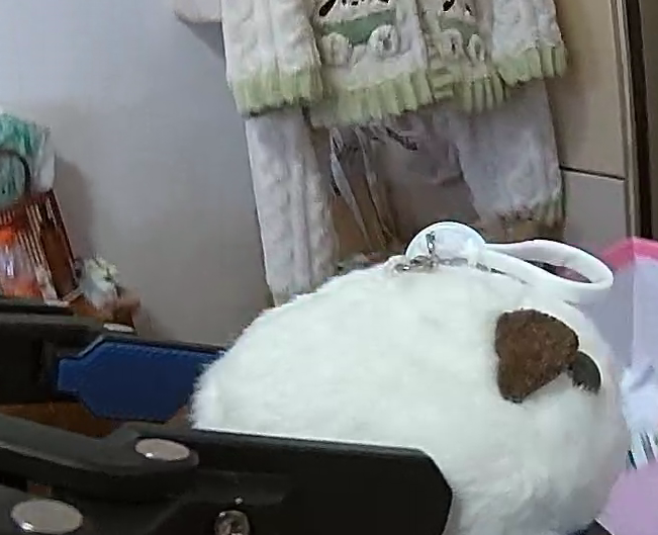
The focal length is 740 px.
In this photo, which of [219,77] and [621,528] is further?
[219,77]

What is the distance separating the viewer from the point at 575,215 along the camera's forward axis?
138.4cm

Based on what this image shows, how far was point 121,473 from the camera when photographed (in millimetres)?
79

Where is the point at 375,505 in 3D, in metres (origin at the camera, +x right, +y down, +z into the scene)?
(0.006, 0.032, 0.097)

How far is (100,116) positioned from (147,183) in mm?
183

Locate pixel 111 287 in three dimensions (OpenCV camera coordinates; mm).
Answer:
(-379, 29, 1281)

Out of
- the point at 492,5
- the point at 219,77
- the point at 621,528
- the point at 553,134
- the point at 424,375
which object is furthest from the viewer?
the point at 219,77

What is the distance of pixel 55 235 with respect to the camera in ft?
4.289

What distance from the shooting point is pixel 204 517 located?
0.283 ft

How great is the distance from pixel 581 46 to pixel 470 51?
234 millimetres

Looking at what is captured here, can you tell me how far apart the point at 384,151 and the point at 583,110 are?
50.2 centimetres

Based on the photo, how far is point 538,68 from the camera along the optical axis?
3.760ft

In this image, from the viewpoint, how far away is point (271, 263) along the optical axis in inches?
46.99

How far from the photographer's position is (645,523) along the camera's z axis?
30.4 centimetres

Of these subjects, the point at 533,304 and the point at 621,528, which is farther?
the point at 621,528

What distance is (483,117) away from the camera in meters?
1.308

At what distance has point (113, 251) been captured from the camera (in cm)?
158.7

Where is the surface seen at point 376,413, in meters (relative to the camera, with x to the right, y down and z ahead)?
(0.007, 0.022, 0.113)

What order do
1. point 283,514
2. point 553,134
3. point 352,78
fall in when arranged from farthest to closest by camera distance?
point 553,134
point 352,78
point 283,514

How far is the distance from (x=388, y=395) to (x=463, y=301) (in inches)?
0.85

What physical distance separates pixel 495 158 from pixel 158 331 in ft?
2.754

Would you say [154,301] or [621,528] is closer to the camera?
[621,528]
